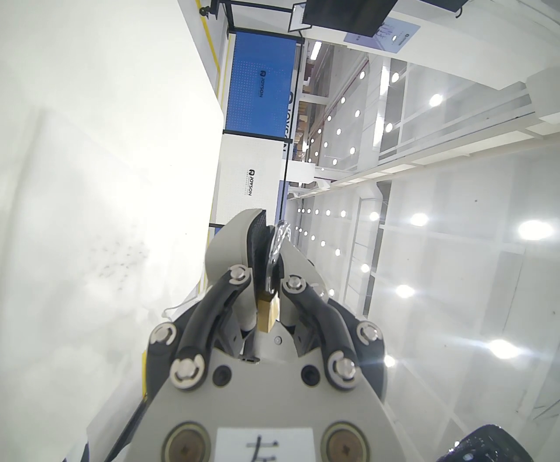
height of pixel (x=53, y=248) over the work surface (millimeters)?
Around 0 mm
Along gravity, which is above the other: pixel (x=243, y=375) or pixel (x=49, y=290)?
Pixel (x=243, y=375)
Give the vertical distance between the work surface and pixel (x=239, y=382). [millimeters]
Around 173 mm
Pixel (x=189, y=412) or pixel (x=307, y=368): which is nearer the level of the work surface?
Pixel (x=189, y=412)
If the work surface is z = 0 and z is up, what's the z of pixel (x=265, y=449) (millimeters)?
Around 181 mm
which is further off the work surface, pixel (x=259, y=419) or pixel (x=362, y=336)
Pixel (x=362, y=336)
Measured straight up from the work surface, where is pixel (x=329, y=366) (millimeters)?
Around 198 mm
